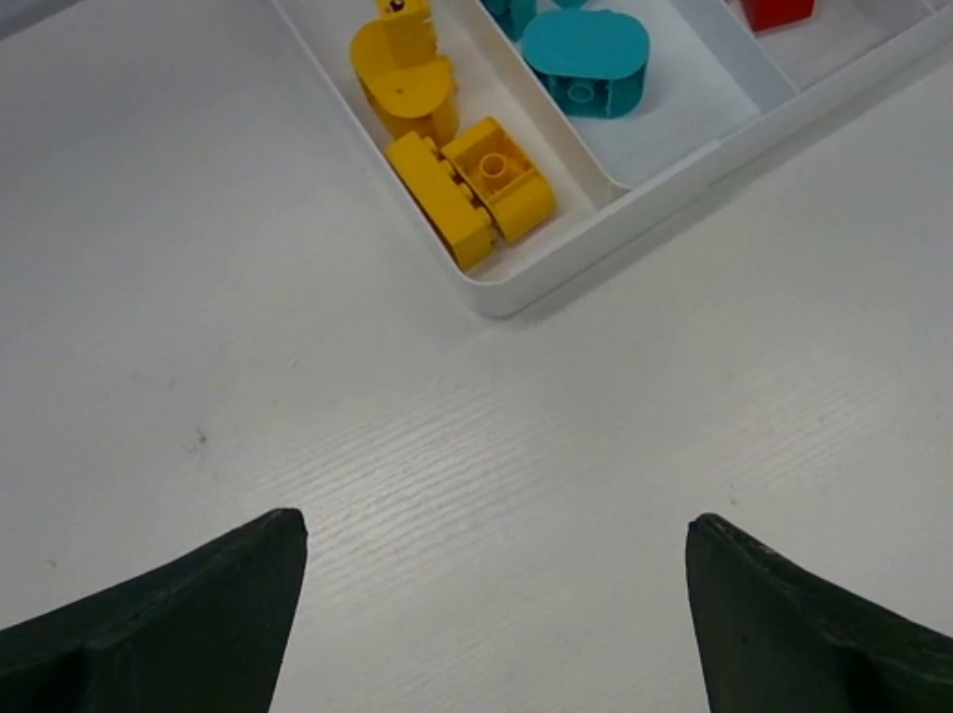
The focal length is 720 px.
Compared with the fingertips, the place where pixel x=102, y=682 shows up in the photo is lower.
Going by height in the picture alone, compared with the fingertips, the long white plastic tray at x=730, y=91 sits higher.
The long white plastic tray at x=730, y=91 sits 324 millimetres from the gripper's fingertips.
